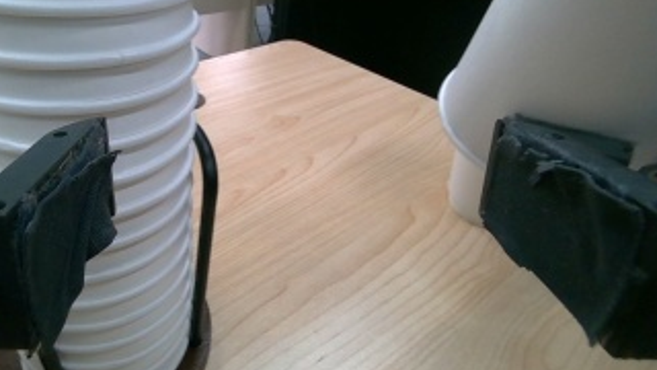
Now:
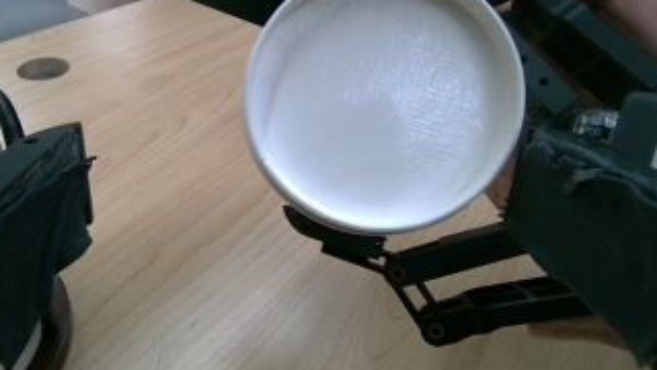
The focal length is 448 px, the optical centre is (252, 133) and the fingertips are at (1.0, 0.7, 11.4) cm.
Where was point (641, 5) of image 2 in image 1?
out of view
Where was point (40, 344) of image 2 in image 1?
[186, 350]
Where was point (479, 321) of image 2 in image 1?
out of view
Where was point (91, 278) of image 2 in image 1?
[227, 297]
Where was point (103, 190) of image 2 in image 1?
[236, 218]
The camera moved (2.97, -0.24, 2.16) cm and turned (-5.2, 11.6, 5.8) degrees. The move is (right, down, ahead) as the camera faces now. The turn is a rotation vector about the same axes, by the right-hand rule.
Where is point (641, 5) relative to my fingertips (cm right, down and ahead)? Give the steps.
In image 1: out of view, so can't triangulate
Estimated depth ≈ 14.6 cm
Right of the camera ≈ 12.9 cm
Down from the camera ≈ -4.2 cm
Offset = (right, down, depth) − fingertips = (12.9, -4.2, 14.6) − (1.0, 0.7, 11.4) = (11.9, -4.9, 3.2) cm
Between the fingers? no
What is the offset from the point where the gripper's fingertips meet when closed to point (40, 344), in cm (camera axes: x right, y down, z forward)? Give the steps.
In image 1: (186, 350)
Lens distortion: small
Corrected for the turn = (186, 350) rotated by (5.2, -11.6, -5.8) degrees = (115, 320)
Parallax in x = 115 − 40 = 75 px
Pixels from centre = 115 − 252 = -137 px
Depth = (focal length × move right − pixels from centre × move ahead) ÷ parallax = (448 × 2.97 − (-137) × 2.16) ÷ 75 = (1330.56 − (-295.92)) ÷ 75 = 1626.48 ÷ 75 = 21.7 cm
Right of the camera ≈ -10.4 cm
Down from the camera ≈ 10.3 cm
Offset = (right, down, depth) − fingertips = (-10.4, 10.3, 21.7) − (1.0, 0.7, 11.4) = (-11.4, 9.6, 10.3) cm
Between the fingers? no
